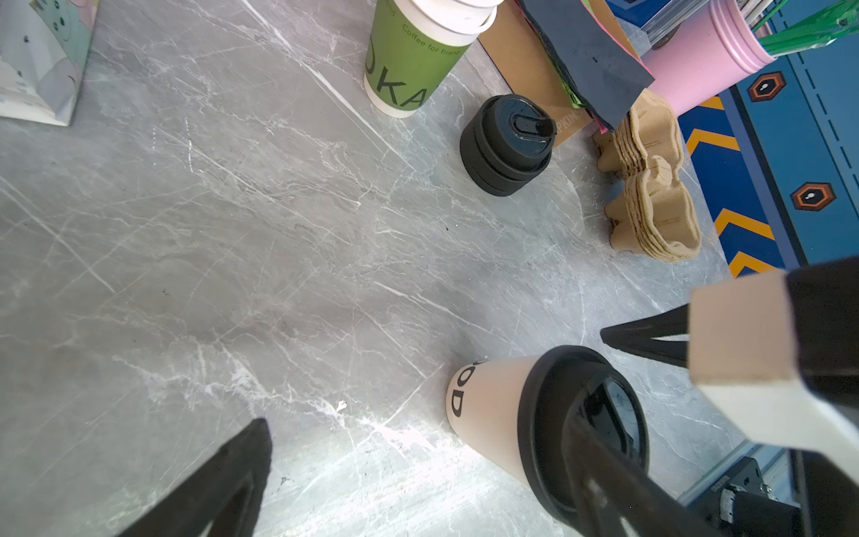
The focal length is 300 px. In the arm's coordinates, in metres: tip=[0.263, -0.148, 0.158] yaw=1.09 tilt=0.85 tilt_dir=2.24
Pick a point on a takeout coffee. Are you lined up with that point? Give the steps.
Takeout coffee: pixel (488, 408)
Going straight down, the gripper lands at: (331, 393)
Offset right in the picture: about 0.090 m
Offset up in the picture: about -0.008 m
Picture right, in the arm's axes = (cos(yaw), sin(yaw)) = (cos(1.09), sin(1.09)) = (0.462, 0.887)
Picture up, in the arm's axes = (-sin(yaw), cos(yaw)) = (-0.887, 0.462)
Move = offset right * picture right + offset up * picture up = 0.090 * (0.462, 0.887) + (-0.008) * (-0.887, 0.462) = (0.049, 0.076) m
Goal = tip + move = (0.263, -0.148) + (0.049, 0.076) = (0.312, -0.072) m
Length of the move = sqrt(0.049^2 + 0.076^2) = 0.090 m
Lined up (within 0.02 m)? 0.090 >= 0.02, so no
